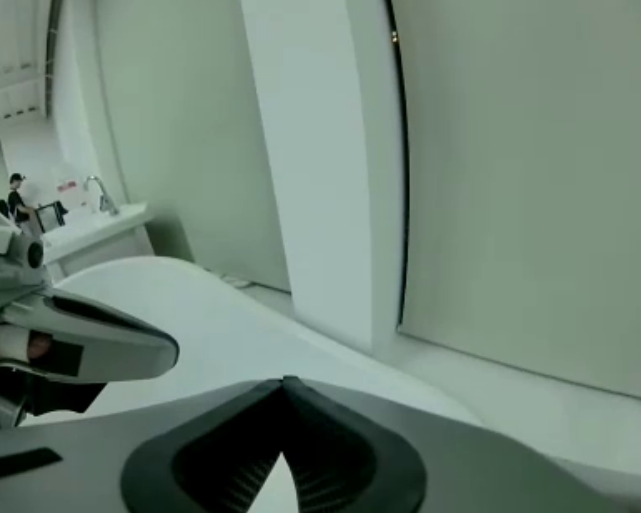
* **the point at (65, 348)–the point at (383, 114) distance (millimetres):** 486
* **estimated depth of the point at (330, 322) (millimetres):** 567
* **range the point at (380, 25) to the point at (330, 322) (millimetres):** 601
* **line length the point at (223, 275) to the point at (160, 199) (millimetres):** 571
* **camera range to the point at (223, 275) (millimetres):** 1112
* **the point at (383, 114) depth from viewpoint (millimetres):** 393
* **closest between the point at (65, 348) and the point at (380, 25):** point at (65, 348)
